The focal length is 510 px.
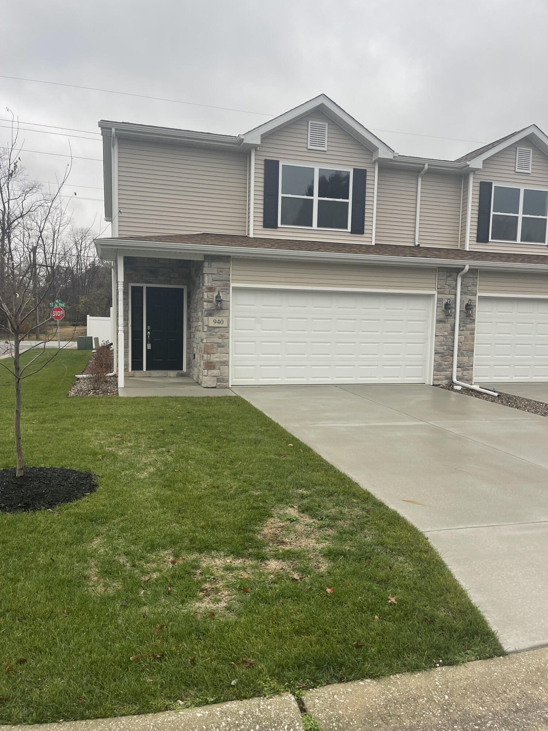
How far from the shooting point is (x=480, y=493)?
492 cm

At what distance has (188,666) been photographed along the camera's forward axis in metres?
2.39

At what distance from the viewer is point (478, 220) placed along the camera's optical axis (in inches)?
548

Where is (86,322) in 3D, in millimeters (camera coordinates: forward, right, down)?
(29641, -10935, -2507)

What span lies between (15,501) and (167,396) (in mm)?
5691

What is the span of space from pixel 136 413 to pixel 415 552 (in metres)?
5.60

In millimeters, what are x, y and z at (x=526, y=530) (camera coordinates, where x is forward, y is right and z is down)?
(4074, 2031, 1324)

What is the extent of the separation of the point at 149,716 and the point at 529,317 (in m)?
13.2

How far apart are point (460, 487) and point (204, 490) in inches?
100

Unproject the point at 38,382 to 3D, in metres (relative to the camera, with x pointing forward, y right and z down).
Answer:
(12.07, -5.61, 0.40)

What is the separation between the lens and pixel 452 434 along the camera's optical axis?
7434 mm

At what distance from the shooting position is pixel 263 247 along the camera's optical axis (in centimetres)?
1091

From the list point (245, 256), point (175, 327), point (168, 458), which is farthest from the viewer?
point (175, 327)

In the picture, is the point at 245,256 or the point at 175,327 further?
the point at 175,327

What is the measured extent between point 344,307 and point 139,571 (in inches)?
369

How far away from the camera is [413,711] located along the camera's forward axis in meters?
2.20

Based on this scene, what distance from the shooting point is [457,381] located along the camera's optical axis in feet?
40.6

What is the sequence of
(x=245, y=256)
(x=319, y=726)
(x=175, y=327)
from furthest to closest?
(x=175, y=327)
(x=245, y=256)
(x=319, y=726)

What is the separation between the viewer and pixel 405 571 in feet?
10.9

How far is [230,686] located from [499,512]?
3.07m

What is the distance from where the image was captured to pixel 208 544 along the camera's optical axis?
3.65 meters

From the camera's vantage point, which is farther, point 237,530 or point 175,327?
point 175,327

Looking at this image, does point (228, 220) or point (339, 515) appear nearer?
point (339, 515)
